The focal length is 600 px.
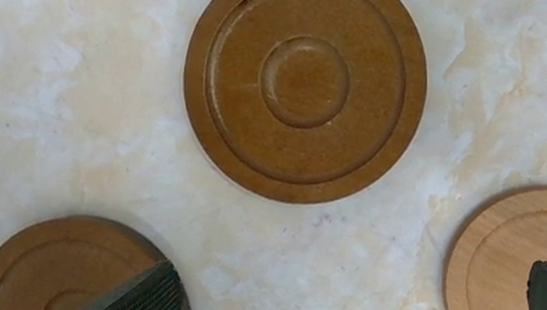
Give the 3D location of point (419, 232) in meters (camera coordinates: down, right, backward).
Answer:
(0.036, 0.067, -0.270)

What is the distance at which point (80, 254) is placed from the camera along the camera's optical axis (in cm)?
29.7

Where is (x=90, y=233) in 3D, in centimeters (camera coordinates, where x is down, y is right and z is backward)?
(3.8, -8.5, -29.4)

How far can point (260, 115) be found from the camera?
0.912ft

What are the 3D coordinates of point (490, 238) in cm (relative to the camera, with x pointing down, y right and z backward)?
(3.7, 9.6, -25.7)

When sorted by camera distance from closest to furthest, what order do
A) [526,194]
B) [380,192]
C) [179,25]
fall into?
[526,194]
[380,192]
[179,25]

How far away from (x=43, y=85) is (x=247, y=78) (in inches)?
4.10

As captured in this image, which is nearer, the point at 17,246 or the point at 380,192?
the point at 380,192

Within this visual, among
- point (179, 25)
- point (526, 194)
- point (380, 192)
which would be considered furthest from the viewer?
point (179, 25)

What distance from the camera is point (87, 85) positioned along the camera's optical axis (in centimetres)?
30.6

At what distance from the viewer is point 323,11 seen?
0.885ft

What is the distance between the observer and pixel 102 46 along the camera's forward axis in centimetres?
30.4

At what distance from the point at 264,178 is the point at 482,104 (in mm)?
103

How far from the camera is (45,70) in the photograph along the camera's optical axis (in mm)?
310

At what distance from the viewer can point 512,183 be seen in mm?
260

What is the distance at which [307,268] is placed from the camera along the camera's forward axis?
0.282 meters

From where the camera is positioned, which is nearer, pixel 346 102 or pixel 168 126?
pixel 346 102

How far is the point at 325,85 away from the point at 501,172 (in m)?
0.088

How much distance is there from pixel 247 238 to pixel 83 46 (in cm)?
12.1

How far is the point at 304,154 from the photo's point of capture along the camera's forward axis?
0.273m

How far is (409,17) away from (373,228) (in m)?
0.095

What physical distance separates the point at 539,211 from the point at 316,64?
119mm

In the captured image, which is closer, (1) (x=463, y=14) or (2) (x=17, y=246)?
(1) (x=463, y=14)
